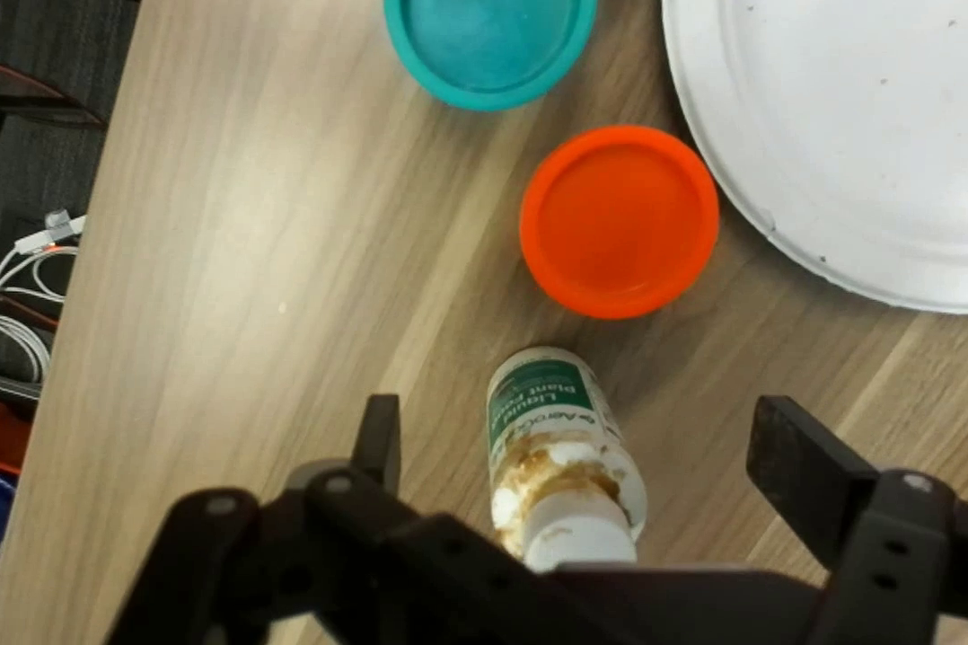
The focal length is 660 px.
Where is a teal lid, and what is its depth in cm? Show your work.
Position in the image: (491, 45)
Edge pixels: (398, 55), (579, 55)
Span in pixels = 579 - 398 = 181 px
Physical span: about 4.4 cm
Depth = focal length * physical span / span in pixels = 660 * 4.4 / 181 = 16.0 cm
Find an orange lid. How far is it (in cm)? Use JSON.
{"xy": [620, 222], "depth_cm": 17.6}
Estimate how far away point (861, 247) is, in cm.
20.8
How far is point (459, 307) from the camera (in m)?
0.237
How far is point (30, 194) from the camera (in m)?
1.312
